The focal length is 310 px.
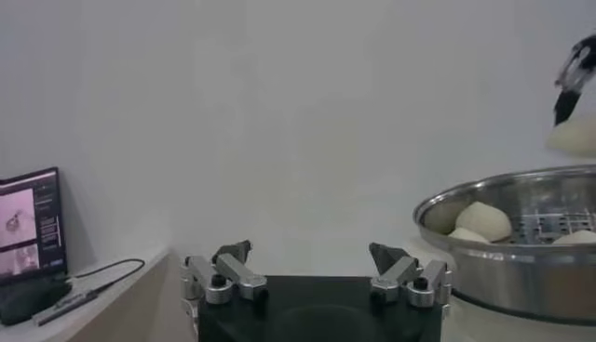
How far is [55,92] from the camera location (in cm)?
73.4

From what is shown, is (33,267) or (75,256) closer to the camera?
(33,267)

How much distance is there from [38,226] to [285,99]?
642mm

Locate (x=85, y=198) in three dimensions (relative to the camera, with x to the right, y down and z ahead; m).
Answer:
(-0.529, 0.065, 0.750)

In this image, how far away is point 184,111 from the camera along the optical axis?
724 mm

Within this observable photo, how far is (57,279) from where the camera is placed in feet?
2.012

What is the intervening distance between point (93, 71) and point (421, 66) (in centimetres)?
76.7

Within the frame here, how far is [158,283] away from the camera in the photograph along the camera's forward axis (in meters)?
0.762

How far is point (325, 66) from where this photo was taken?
2.284 ft

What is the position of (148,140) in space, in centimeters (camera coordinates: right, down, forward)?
(-36.3, -7.6, 73.3)

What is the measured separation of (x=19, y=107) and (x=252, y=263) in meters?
0.686

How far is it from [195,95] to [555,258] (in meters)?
0.702

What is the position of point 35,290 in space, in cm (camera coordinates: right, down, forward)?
(-44.3, 19.9, 51.0)

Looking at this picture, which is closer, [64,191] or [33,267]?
[33,267]

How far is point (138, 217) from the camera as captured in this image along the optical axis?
2.456 feet

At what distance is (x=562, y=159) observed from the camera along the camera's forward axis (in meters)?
0.674

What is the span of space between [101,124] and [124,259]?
32.9 cm

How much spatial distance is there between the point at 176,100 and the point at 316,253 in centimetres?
49.2

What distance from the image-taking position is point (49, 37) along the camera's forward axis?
2.378ft

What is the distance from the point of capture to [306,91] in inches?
27.74
